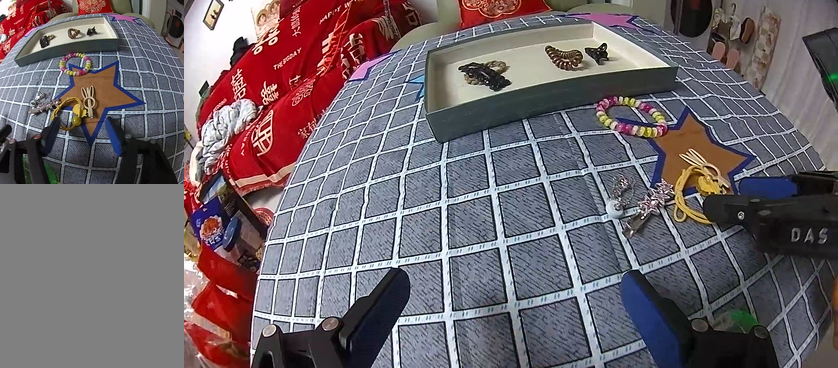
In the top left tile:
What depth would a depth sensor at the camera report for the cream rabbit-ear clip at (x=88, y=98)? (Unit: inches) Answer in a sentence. The distance from the camera to the cream rabbit-ear clip at (x=88, y=98) is 5.6 inches.
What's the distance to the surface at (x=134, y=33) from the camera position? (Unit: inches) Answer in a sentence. From the lens, the surface at (x=134, y=33) is about 9.6 inches away.
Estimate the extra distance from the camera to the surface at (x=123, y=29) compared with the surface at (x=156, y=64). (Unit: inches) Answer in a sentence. The camera's distance to the surface at (x=123, y=29) is greater than its distance to the surface at (x=156, y=64) by 3.2 inches.
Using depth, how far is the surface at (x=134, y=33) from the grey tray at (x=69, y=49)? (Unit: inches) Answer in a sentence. The Euclidean distance from the surface at (x=134, y=33) to the grey tray at (x=69, y=49) measures 9.0 inches.
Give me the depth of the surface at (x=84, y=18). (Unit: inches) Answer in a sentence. The surface at (x=84, y=18) has a depth from the camera of 10.9 inches.
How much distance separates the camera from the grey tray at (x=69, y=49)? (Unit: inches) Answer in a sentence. In camera coordinates, the grey tray at (x=69, y=49) has a depth of 7.5 inches.
